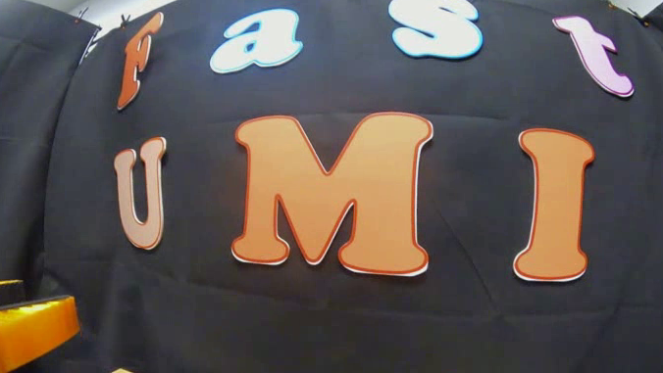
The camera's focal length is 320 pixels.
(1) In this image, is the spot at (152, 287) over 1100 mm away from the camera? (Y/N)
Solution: N.
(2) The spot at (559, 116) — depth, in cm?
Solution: About 50.4 cm.
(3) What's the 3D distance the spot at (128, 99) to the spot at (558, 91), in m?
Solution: About 1.077 m.
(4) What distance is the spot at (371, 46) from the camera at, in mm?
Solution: About 607 mm.
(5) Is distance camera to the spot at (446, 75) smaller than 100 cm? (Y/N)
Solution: Y.
